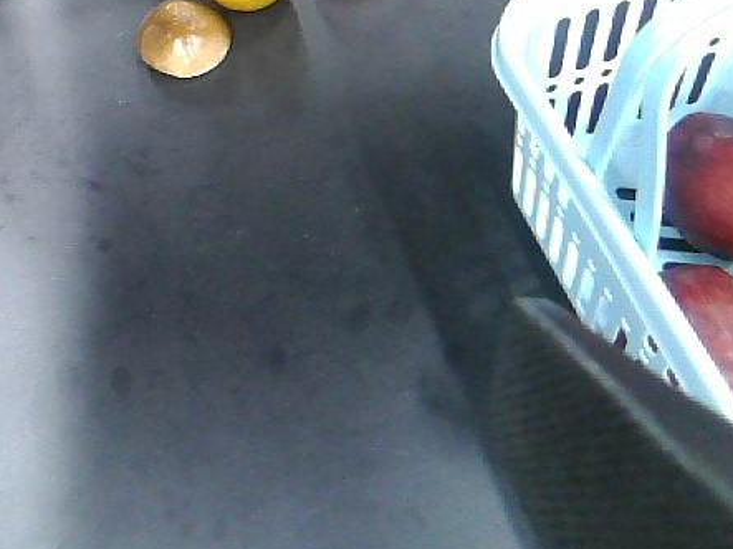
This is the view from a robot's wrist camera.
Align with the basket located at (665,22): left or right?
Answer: right
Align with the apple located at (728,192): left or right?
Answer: right
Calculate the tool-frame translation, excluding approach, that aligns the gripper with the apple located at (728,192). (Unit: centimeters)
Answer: right 25.6 centimeters and down 10.5 centimeters
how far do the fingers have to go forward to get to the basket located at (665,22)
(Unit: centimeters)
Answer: 18.1 centimeters
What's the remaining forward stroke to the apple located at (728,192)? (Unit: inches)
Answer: 11.3 inches
